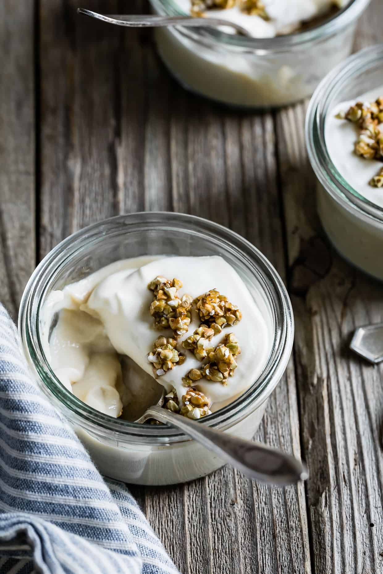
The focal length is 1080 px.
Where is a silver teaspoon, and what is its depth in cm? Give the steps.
Position in the image: (161, 20)
Edges: (78, 13), (247, 32)
Span in the image = √((247 - 78)² + (32 - 13)²) = 170 px
Physical span ≈ 7.9 cm
Depth = focal length × physical span / span in the image = 1080 × 7.9 / 170 = 50.2 cm
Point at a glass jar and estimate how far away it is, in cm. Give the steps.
Position in the image: (154, 440)
Edges: (152, 213), (161, 484)
Span in the image = √((161 - 152)² + (484 - 213)²) = 271 px
Physical span ≈ 11.1 cm
Depth = focal length × physical span / span in the image = 1080 × 11.1 / 271 = 44.2 cm
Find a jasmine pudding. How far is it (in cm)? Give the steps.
Position in the image: (157, 337)
Edges: (44, 338), (270, 333)
Span in the image = √((270 - 44)² + (338 - 333)²) = 226 px
Physical span ≈ 9.2 cm
Depth = focal length × physical span / span in the image = 1080 × 9.2 / 226 = 44.0 cm
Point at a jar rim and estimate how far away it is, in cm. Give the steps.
Position in the image: (131, 225)
Edges: (20, 329), (292, 322)
Span in the image = √((292 - 20)² + (329 - 322)²) = 272 px
Physical span ≈ 10.9 cm
Depth = focal length × physical span / span in the image = 1080 × 10.9 / 272 = 43.3 cm
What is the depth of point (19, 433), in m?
0.409
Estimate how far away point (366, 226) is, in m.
0.478
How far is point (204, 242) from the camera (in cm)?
46.9
